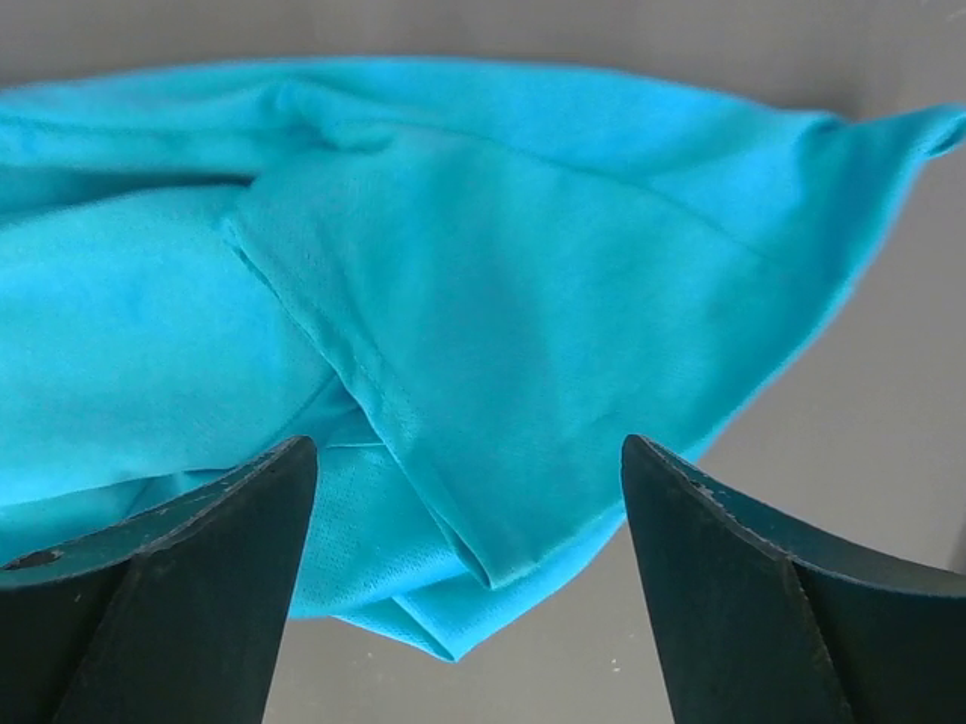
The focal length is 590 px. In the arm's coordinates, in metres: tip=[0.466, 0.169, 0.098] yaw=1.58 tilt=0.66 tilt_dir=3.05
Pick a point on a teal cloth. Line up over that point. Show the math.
Teal cloth: at (458, 272)
Spot straight below the gripper: (458, 401)
Gap right in the picture ~ 0.000 m
Gap up in the picture ~ 0.040 m
Picture right, in the arm's axes = (cos(yaw), sin(yaw)) = (cos(1.58), sin(1.58)) = (-0.009, 1.000)
Picture up, in the arm's axes = (-sin(yaw), cos(yaw)) = (-1.000, -0.009)
Move = gap right * picture right + gap up * picture up = 0.000 * (-0.009, 1.000) + 0.040 * (-1.000, -0.009) = (-0.040, 0.000) m
New position = tip + move = (0.466, 0.169) + (-0.040, 0.000) = (0.426, 0.169) m
Distance to move = sqrt((-0.040)**2 + 0.000**2) = 0.040 m
Lined up before moving (within 0.02 m)? 0.040 >= 0.02, so no
